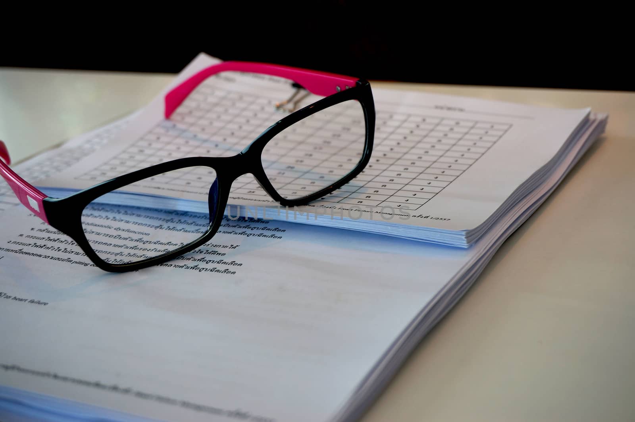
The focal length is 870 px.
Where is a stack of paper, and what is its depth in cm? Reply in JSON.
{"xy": [401, 178], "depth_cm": 34.1}
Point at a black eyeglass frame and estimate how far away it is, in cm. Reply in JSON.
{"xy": [225, 178], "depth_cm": 31.9}
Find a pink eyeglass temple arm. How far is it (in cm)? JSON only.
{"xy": [281, 71], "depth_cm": 39.9}
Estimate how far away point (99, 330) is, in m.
0.275
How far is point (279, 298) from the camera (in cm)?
28.3
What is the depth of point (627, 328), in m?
0.273
